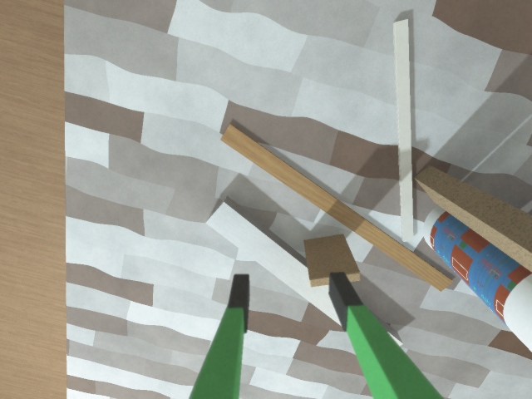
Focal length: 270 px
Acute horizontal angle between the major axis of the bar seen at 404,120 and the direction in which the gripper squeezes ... 79°
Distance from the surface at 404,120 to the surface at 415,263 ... 0.154 metres
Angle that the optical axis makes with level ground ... 69°
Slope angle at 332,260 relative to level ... 90°
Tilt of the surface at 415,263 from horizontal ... 0°
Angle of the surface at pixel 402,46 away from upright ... 90°
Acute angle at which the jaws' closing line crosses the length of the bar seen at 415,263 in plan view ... 35°
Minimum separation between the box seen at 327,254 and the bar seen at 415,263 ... 0.009 metres
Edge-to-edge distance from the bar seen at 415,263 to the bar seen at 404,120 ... 0.004 metres
